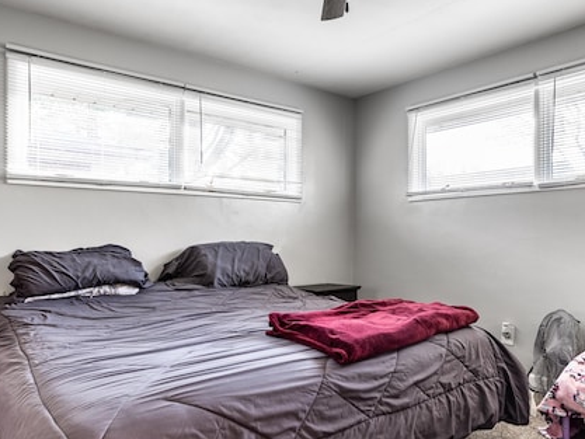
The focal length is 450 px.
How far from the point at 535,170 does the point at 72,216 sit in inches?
124

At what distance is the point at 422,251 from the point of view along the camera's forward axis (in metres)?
3.81

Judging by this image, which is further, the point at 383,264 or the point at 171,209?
the point at 383,264

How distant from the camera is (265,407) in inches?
48.5

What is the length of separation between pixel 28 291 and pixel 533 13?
11.1 ft

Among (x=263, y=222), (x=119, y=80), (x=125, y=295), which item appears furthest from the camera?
(x=263, y=222)

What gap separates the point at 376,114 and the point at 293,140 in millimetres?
872

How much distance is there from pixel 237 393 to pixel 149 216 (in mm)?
2317

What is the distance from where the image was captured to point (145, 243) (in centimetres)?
327

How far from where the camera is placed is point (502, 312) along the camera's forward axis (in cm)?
323

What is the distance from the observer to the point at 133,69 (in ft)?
10.9

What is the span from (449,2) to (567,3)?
0.70 m

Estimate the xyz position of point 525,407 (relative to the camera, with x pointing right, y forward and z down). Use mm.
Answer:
(1080, 1983, 872)

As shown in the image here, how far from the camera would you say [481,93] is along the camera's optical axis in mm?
3479

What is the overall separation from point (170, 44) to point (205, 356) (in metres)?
2.66

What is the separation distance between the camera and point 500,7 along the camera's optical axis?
275 centimetres

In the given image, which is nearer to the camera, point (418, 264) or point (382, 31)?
point (382, 31)

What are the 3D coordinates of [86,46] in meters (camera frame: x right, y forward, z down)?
(-1.37, 3.16, -1.14)

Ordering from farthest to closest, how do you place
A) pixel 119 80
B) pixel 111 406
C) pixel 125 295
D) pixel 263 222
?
pixel 263 222, pixel 119 80, pixel 125 295, pixel 111 406

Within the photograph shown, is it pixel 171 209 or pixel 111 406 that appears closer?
pixel 111 406

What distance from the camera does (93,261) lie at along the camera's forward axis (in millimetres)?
2759

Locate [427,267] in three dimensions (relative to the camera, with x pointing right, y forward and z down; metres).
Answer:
(1.15, 3.77, 0.41)

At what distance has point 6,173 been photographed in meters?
2.82
